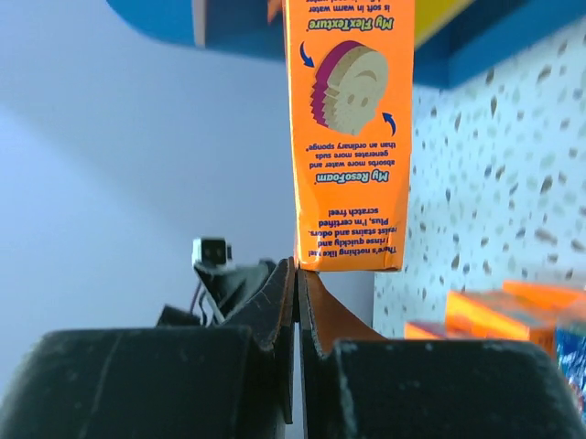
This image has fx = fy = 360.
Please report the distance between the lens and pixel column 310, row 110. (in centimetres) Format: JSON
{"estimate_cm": 11.6}
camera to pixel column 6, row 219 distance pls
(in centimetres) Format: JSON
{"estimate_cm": 71.3}
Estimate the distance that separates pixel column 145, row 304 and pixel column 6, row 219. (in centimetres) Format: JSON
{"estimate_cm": 31.7}
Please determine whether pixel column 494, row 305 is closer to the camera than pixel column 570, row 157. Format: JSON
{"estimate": true}
